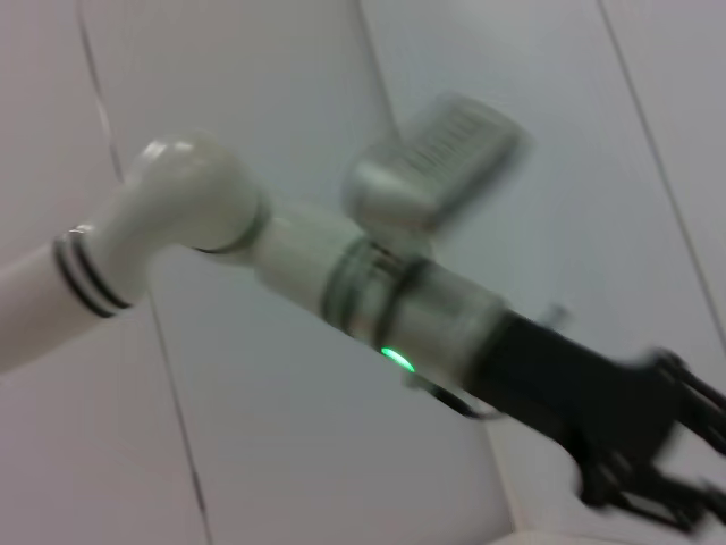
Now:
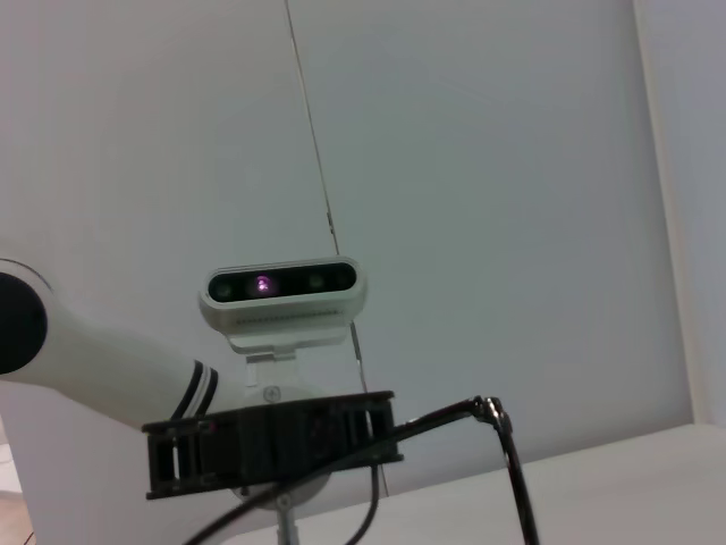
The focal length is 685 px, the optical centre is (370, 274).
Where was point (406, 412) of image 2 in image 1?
out of view
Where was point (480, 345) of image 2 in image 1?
[324, 484]
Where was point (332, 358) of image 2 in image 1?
[179, 517]
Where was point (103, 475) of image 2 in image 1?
out of view
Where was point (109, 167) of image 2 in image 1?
out of view
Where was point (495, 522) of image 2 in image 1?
out of view
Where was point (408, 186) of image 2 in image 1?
[243, 339]
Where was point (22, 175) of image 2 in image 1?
out of view
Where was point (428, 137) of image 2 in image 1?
[257, 295]
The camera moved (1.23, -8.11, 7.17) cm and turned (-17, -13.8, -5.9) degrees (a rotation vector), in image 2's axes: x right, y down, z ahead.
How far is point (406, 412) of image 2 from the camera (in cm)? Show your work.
In image 1: out of view, so can't triangulate
Depth by eye: about 80.4 cm
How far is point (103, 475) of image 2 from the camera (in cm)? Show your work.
In image 1: out of view, so can't triangulate
Depth by eye: about 77.0 cm
